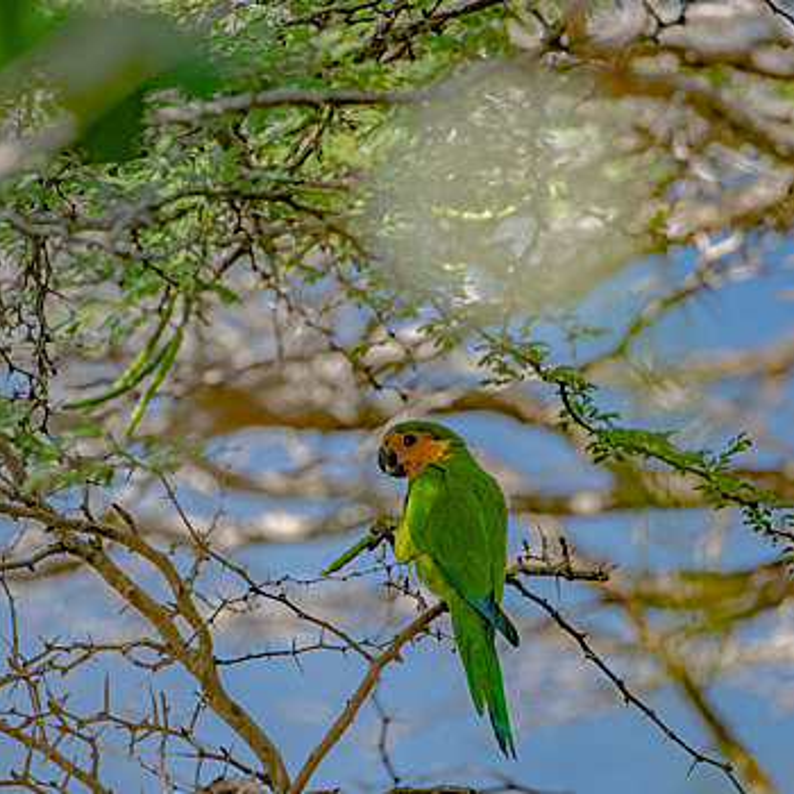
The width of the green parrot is 7.1 cm.
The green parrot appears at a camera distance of 114.2 cm.
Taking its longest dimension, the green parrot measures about 23.5 cm.
